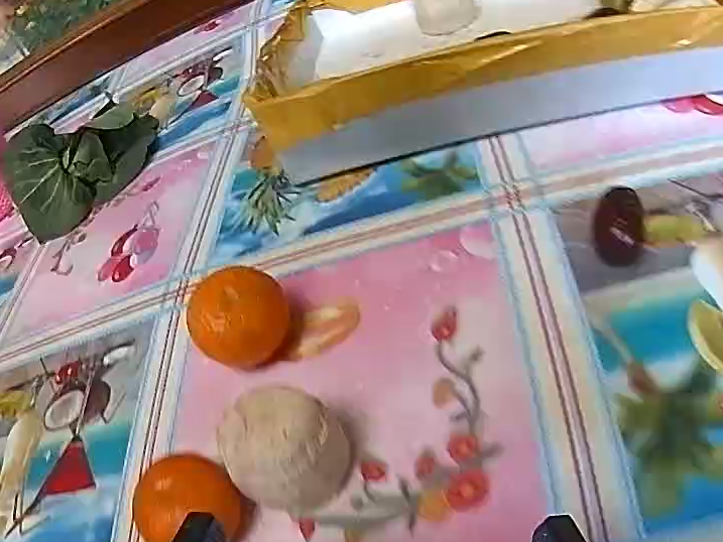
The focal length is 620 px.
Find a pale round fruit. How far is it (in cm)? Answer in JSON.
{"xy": [287, 448], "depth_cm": 16.2}
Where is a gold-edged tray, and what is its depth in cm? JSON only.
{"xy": [546, 59], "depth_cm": 21.9}
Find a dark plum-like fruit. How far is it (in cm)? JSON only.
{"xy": [619, 226], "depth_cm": 17.9}
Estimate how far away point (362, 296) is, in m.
0.222
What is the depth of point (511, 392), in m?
0.177
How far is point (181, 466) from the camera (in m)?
0.173
